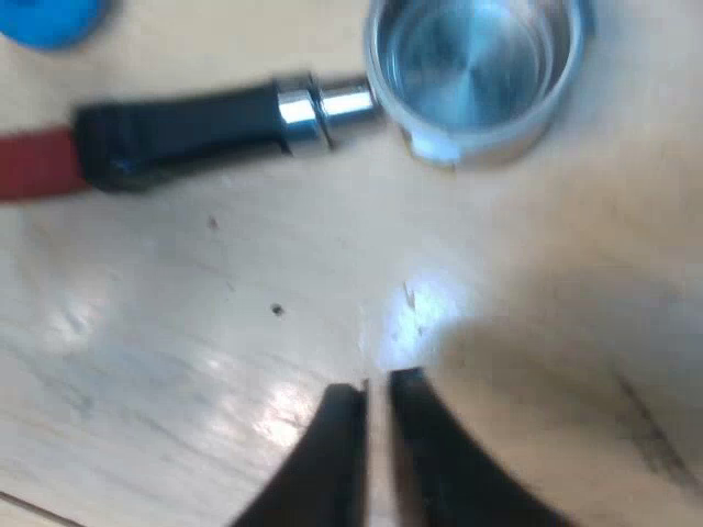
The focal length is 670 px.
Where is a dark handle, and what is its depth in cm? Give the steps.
Pixel: (133, 145)
Edge pixels: (78, 151), (282, 127)
Size in pixels = sqrt((282 - 78)^2 + (151 - 127)^2) = 205 px
Actual size: about 6.9 cm
Depth = focal length * actual size / size in pixels = 670 * 6.9 / 205 = 22.6 cm
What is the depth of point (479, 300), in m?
0.228
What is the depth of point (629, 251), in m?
0.219
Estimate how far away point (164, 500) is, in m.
0.249
